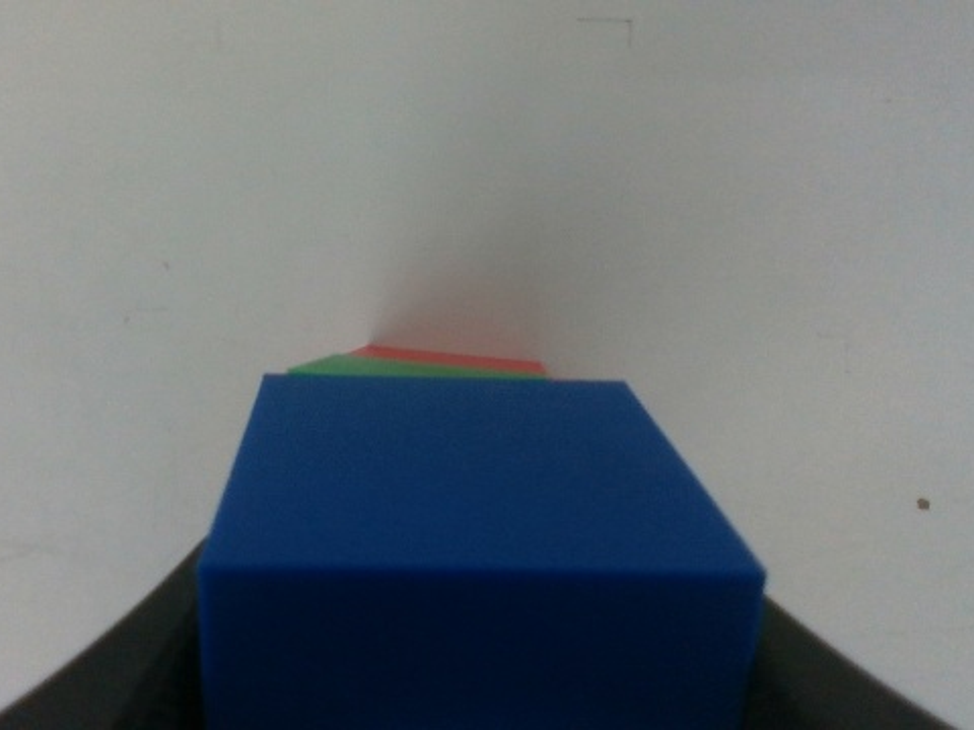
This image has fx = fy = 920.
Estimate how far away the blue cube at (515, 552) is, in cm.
9.9
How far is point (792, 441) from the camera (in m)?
0.252
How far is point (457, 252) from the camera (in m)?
0.255
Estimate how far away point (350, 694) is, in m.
0.094
